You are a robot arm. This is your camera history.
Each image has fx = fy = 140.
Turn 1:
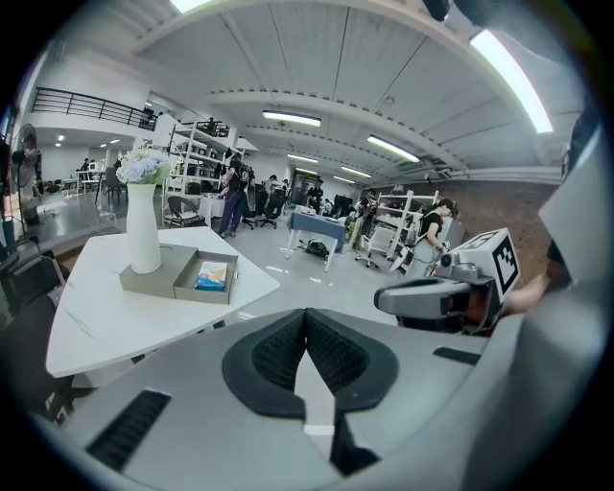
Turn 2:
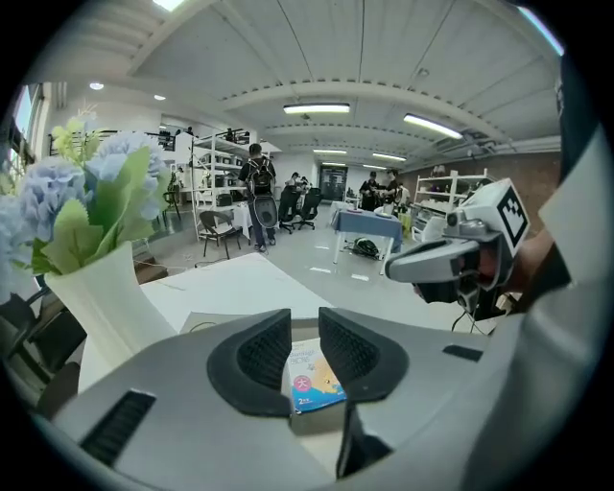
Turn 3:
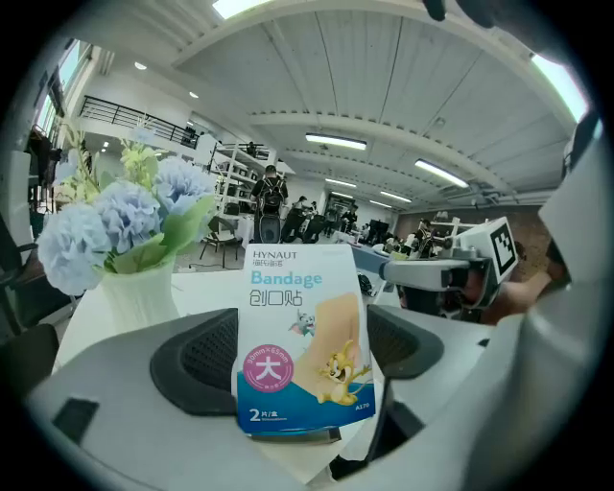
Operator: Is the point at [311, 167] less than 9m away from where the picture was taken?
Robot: yes
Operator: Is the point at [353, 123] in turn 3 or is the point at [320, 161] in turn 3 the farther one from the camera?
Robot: point at [320, 161] in turn 3
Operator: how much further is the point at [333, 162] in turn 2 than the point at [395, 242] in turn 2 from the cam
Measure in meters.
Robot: 3.25
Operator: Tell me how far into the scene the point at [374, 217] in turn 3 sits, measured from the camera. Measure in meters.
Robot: 4.97
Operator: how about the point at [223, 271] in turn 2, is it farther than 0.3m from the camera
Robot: yes
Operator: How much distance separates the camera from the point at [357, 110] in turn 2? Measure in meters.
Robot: 2.41
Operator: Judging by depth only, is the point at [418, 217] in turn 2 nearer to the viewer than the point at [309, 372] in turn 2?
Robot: no
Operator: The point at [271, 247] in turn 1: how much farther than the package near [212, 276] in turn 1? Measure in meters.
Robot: 2.25
